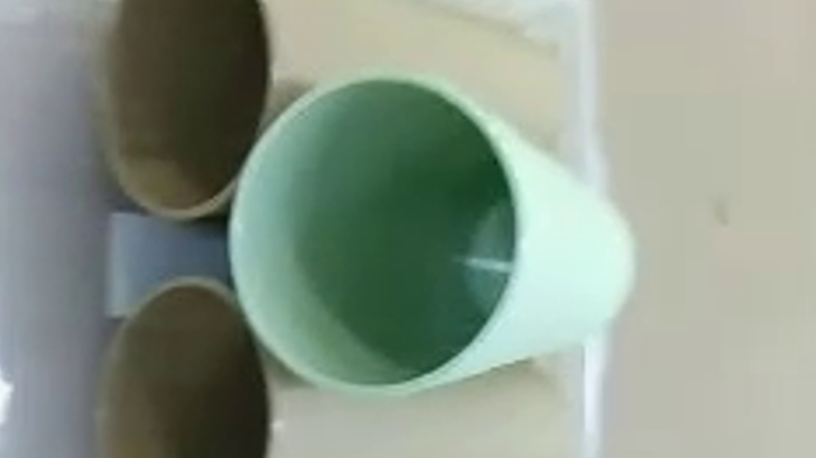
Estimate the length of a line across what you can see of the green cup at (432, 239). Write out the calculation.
Physical size ~ 8.3 cm
Edges: (432, 78), (432, 389)
Size in the image = 389 - 78 = 311 px
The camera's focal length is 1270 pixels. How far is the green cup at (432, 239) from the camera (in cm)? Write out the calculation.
Depth = focal length * physical size / size in the image = 1270 * 8.3 / 311 = 33.9 cm
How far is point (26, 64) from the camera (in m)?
0.395
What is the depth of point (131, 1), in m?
0.392
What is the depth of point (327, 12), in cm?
35.5
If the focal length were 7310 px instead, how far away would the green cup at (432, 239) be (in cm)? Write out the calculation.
Depth = focal length * physical size / size in the image = 7310 * 8.3 / 311 = 195.1 cm
